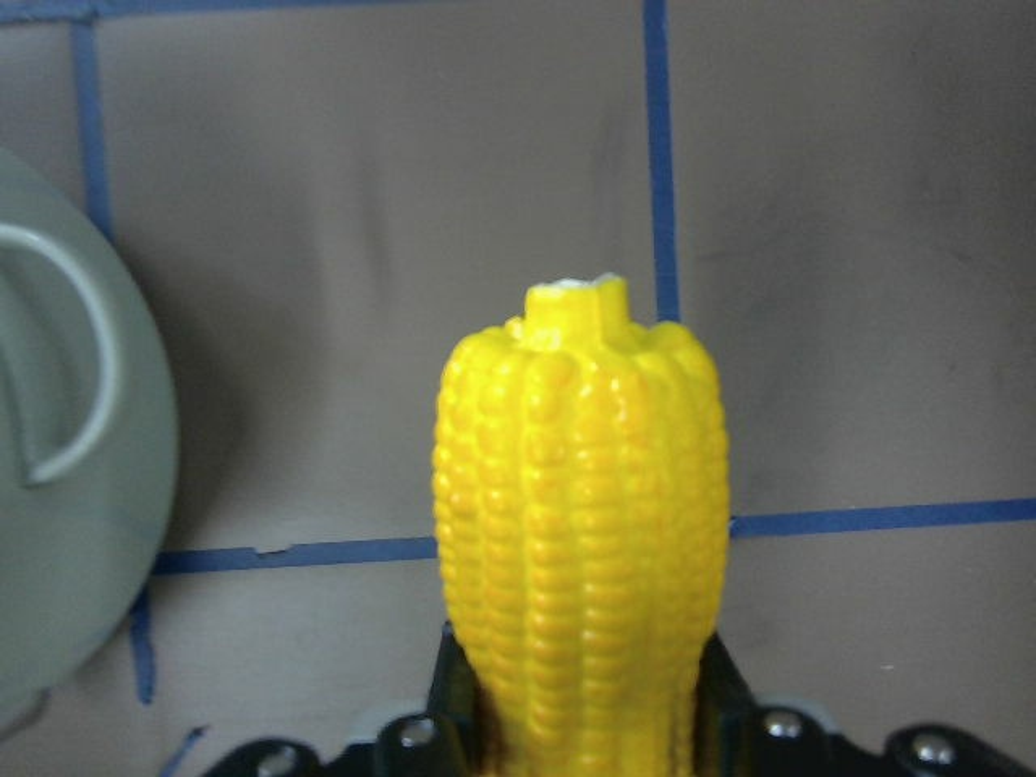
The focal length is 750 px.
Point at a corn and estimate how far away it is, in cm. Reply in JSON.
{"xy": [580, 489], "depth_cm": 11.4}
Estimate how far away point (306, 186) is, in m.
0.322
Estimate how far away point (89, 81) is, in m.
0.318
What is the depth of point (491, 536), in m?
0.120
